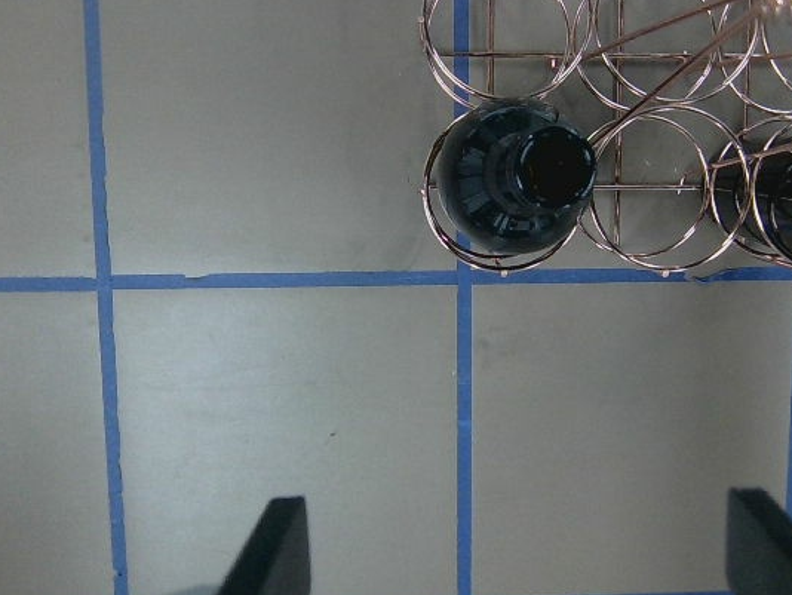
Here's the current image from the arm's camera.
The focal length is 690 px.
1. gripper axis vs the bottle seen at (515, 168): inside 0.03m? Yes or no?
no
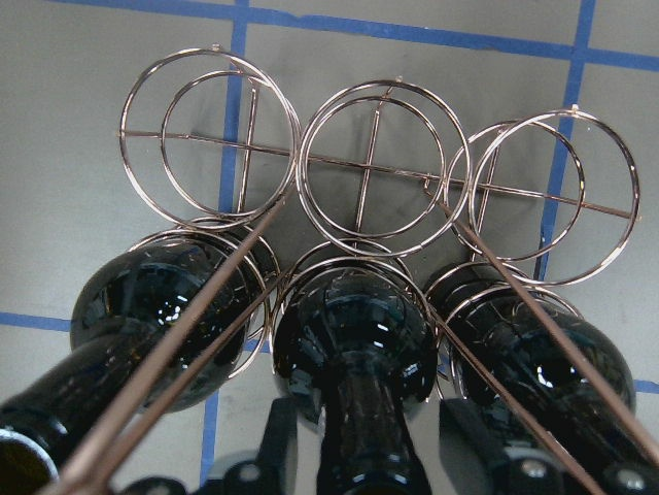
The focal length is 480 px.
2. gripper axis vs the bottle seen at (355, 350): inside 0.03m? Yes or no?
yes
